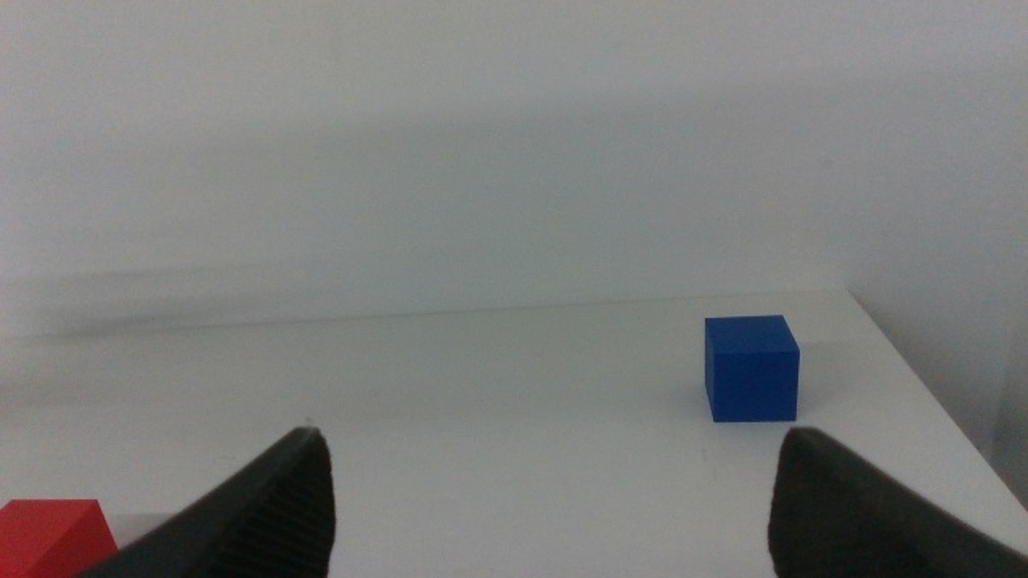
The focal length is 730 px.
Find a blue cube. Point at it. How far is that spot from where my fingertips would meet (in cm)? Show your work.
Where the fingertips would meet: pixel (555, 480), depth ≈ 11.9 cm
Blue cube: pixel (750, 344), depth ≈ 44.9 cm
Ahead = object depth − fingertip depth = 44.9 − 11.9 = 33.0 cm
Right of the fingertips ≈ 13.9 cm
Down from the fingertips ≈ 0.4 cm
Total distance = √(ahead² + right² + down²) = √(33.0² + 13.9² + 0.4²) = 35.8 cm
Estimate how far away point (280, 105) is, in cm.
61.8
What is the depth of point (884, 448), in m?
0.432
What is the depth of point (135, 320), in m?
0.713
